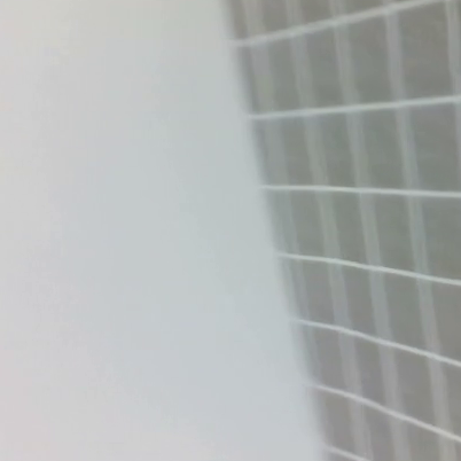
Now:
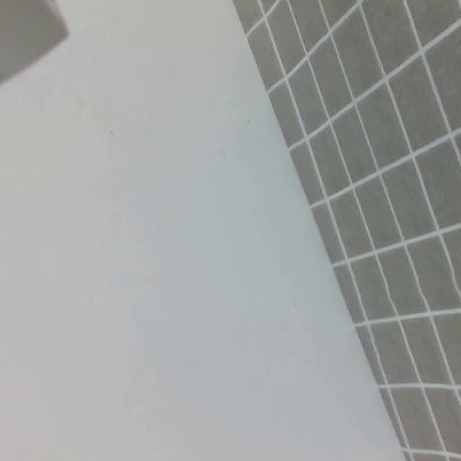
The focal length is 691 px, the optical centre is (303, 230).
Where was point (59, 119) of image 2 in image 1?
out of view
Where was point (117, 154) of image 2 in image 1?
out of view
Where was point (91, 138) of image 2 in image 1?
out of view
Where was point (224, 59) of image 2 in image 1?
out of view
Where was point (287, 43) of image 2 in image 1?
out of view
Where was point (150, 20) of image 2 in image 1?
out of view
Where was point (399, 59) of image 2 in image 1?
out of view
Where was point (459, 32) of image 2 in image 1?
out of view
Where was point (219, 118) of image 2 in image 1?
out of view
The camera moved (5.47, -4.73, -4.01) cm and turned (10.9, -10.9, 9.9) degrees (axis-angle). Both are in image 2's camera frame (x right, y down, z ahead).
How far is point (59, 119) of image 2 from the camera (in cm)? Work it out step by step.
Match in image 1: out of view, so can't triangulate
Depth by eye: about 47.8 cm
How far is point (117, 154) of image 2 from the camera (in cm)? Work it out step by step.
Match in image 1: out of view, so can't triangulate
Depth by eye: about 49.3 cm
